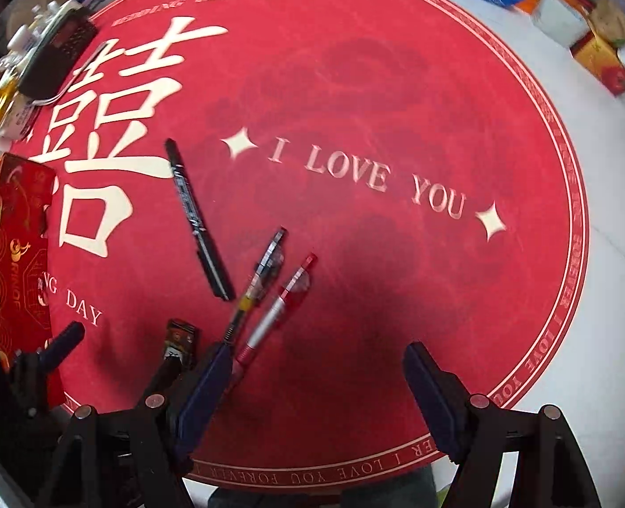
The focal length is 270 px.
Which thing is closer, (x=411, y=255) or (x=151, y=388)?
(x=151, y=388)

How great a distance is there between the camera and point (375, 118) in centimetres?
18.1

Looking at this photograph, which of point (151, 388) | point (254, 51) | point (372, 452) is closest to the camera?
point (151, 388)

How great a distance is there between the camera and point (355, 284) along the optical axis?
17.6 centimetres

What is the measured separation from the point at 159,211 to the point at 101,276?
3.52 inches

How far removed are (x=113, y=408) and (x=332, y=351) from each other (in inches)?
9.31

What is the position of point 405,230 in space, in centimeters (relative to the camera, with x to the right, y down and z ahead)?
(6.2, -1.6, 17.5)

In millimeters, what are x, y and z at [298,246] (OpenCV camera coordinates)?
(-9, -5, 181)

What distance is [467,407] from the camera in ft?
0.228

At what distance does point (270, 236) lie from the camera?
0.183m

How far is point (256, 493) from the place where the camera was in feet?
0.576

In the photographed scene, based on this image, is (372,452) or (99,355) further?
(99,355)

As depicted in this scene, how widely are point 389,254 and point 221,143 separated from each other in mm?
148

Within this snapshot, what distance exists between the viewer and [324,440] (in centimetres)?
17.2

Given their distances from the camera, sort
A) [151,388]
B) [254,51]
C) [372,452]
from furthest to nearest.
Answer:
[254,51]
[372,452]
[151,388]

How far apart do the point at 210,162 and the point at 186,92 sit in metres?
0.087

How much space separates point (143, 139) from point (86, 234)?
0.352 ft

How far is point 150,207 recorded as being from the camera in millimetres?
194

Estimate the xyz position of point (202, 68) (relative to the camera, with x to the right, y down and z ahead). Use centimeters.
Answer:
(-10.3, -17.5, 19.8)

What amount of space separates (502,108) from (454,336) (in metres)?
0.199

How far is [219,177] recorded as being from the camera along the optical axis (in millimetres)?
189

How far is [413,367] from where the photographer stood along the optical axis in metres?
0.101

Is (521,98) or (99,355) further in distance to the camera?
(99,355)
